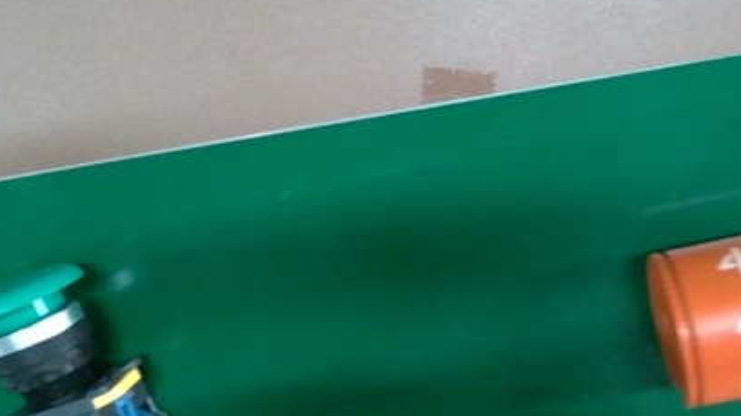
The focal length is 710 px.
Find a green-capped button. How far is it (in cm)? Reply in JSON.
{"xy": [26, 300], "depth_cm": 20.5}
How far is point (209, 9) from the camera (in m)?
0.28
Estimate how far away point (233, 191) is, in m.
0.22
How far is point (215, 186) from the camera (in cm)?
21.8
